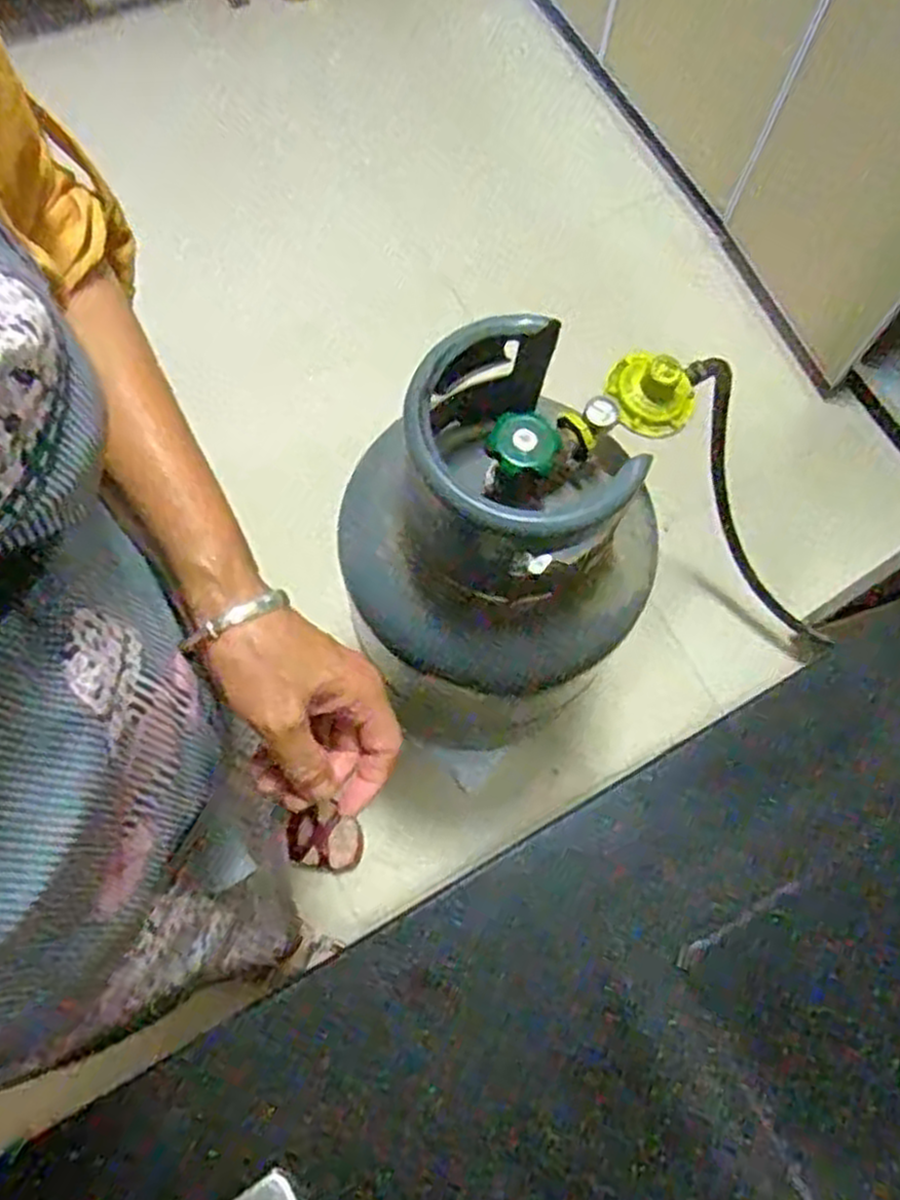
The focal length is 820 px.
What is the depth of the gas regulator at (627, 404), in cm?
70.7
